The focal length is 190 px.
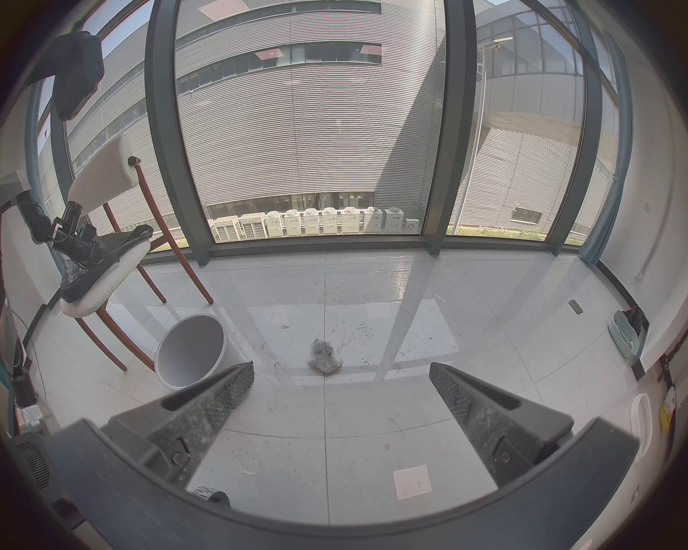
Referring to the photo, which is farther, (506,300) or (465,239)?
(465,239)

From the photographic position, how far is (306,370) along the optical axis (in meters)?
0.580

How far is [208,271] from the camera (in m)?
0.980

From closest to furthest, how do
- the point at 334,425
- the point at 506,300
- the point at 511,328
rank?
1. the point at 334,425
2. the point at 511,328
3. the point at 506,300

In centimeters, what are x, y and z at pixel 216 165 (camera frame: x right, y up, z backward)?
(-71.6, 62.5, -82.6)

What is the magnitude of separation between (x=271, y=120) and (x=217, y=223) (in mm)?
707

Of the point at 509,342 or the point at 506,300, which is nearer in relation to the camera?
the point at 509,342

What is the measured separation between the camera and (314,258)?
106.8 cm

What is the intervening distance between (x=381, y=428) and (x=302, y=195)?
3.643 feet

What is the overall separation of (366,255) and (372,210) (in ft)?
0.902

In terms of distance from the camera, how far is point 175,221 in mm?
961

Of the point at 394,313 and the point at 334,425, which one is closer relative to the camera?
the point at 334,425

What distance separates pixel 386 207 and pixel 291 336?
881mm

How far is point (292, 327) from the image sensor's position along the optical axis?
714mm

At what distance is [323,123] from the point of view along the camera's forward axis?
2.500ft

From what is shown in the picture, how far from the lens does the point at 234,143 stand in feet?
2.527

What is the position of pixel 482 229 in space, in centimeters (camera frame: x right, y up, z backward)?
(103.2, 34.6, -115.8)

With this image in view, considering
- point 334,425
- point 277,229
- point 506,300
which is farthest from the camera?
point 277,229

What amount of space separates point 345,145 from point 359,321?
0.860 metres

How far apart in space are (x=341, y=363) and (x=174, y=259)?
1.401 meters

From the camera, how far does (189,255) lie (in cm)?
106.0

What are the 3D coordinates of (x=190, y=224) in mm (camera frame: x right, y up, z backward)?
(-895, 303, -869)

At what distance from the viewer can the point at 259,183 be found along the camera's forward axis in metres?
0.926
